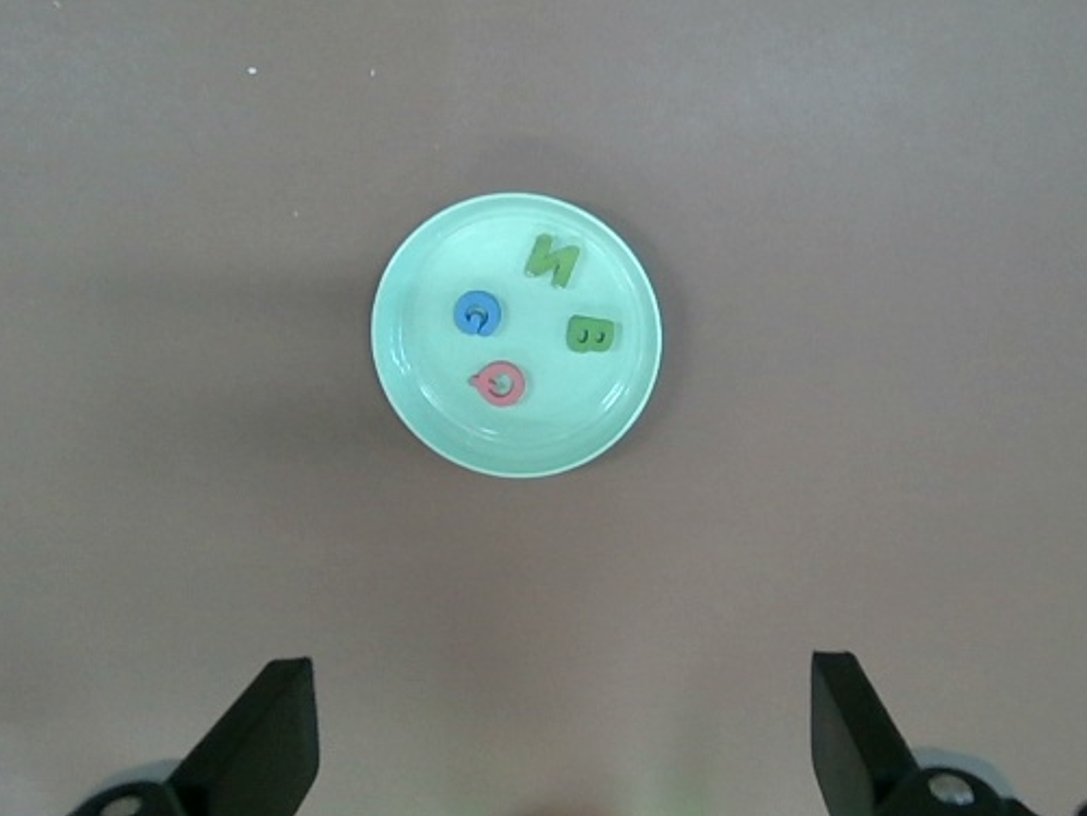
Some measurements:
Is the green plate at pixel (515,307) broader than 40 centimeters?
(a) No (b) Yes
=> a
Please state how far the small green letter at pixel (543,261) has to travel left/right, up/down and forward/back, in directions relative to the camera, to get to the green plate at pixel (515,307).
(a) 2.1 centimeters to the left, then 3.1 centimeters up, then 0.9 centimeters forward (b) 2.1 centimeters to the left, then 3.1 centimeters down, then 0.9 centimeters forward (c) 2.1 centimeters to the right, then 3.1 centimeters up, then 0.9 centimeters forward (d) 2.1 centimeters to the right, then 3.1 centimeters down, then 0.9 centimeters forward
=> b
